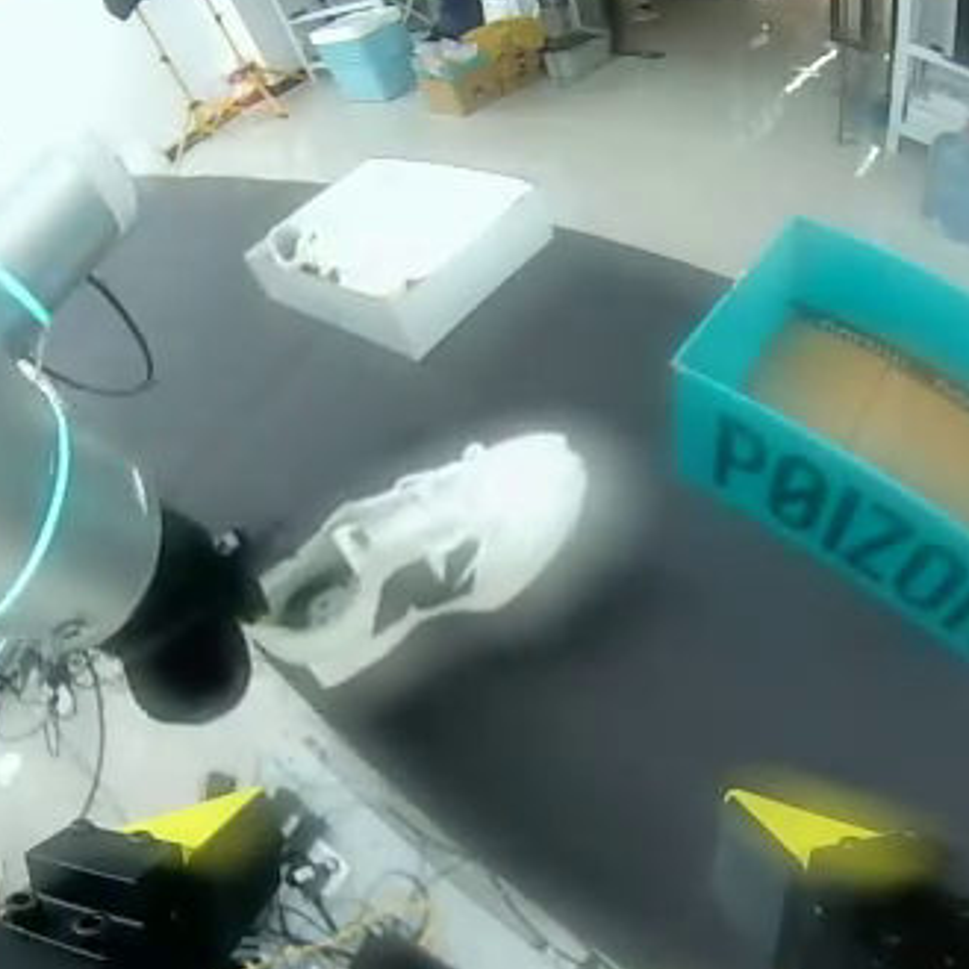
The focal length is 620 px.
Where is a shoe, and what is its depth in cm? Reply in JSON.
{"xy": [460, 537], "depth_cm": 45.4}
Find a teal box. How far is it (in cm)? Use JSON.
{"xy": [893, 540], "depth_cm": 42.5}
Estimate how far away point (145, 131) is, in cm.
321.8
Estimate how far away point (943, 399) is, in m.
0.55
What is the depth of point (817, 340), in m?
0.62
